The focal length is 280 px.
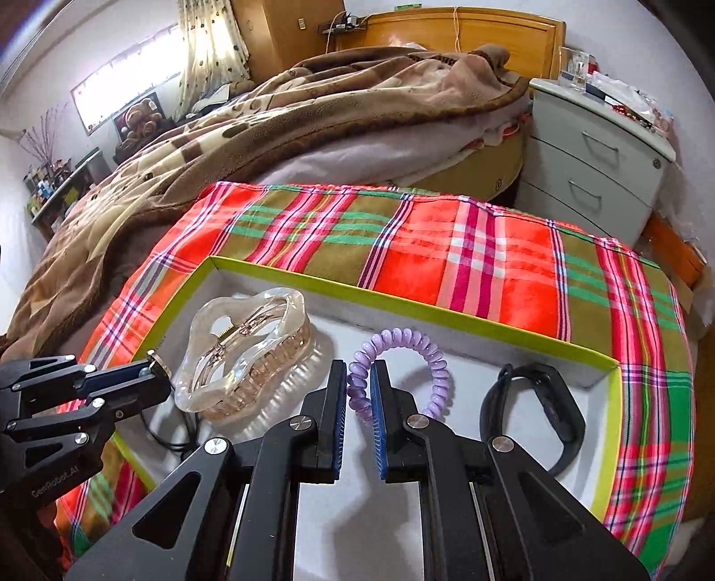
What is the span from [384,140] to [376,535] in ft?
1.62

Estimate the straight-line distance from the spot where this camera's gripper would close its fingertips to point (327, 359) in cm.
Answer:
3.2

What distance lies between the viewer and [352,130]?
15.39 inches

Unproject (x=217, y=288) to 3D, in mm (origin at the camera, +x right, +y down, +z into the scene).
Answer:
(-109, -9, 198)

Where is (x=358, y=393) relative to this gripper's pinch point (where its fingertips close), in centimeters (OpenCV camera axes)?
(0.0, 0.7, -0.7)

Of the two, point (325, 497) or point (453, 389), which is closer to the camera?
point (325, 497)

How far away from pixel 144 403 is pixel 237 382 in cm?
6.3

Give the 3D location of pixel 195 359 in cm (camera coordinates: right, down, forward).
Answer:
(-8.6, 3.2, 12.8)

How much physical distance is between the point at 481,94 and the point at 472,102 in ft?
0.22

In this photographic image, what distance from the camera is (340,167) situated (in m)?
0.40

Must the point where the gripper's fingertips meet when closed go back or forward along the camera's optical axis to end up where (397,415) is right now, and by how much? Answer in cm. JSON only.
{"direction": "back", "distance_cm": 4.5}

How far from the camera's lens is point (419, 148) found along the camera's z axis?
0.43 meters

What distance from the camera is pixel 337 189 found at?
260 mm

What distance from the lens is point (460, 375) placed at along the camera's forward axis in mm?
137

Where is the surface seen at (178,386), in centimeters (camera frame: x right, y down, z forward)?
(-9.2, 4.5, 11.7)

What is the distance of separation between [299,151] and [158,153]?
2.628ft

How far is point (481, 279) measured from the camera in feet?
0.55

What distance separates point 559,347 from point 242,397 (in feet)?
0.53

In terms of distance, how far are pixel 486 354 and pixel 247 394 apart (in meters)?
0.13

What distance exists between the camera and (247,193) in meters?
0.29

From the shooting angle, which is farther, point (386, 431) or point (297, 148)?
point (297, 148)

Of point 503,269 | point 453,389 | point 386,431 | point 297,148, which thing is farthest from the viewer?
point 297,148

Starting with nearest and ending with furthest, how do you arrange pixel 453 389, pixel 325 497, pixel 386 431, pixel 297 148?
pixel 386 431 < pixel 325 497 < pixel 453 389 < pixel 297 148

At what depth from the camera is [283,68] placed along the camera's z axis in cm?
124.7

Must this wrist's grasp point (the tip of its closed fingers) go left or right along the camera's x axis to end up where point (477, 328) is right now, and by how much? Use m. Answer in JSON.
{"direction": "right", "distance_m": 0.059}

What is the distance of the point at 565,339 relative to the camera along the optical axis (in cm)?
13.3

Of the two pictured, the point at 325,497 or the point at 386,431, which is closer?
the point at 386,431
